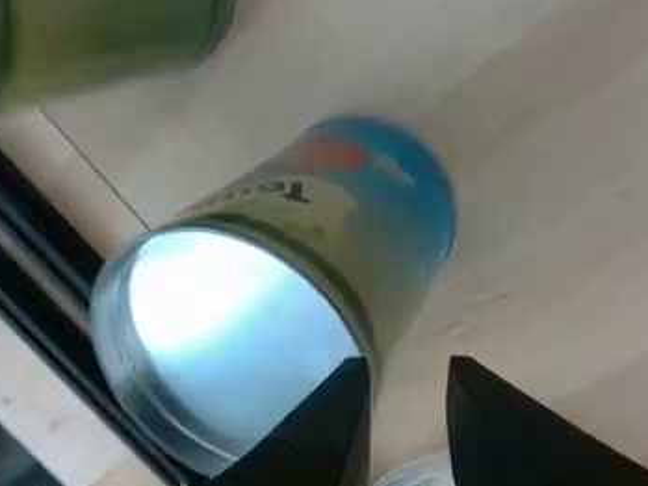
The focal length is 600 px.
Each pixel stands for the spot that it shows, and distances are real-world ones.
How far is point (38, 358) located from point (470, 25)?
0.28m

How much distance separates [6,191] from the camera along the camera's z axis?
303 mm

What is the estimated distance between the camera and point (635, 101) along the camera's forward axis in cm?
18.8

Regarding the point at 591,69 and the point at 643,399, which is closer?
the point at 591,69

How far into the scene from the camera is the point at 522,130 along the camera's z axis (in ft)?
0.68

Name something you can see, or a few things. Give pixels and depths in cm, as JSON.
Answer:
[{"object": "blue-labelled can", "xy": [288, 269], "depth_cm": 12.1}]

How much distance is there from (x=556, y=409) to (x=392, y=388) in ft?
0.24

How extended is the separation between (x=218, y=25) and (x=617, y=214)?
0.512ft

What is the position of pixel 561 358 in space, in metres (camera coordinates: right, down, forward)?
(0.101, 0.049, 0.248)

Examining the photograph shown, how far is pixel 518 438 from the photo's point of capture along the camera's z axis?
0.232 feet

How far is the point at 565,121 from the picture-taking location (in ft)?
0.66

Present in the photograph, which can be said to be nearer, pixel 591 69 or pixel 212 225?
pixel 212 225

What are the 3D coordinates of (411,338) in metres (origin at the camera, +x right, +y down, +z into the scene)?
(0.040, 0.044, 0.270)

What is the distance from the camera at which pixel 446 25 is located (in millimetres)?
197

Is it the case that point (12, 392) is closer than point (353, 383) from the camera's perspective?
No

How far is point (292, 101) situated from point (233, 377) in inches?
4.82

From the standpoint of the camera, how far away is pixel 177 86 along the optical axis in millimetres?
237

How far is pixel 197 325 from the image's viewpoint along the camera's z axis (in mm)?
133
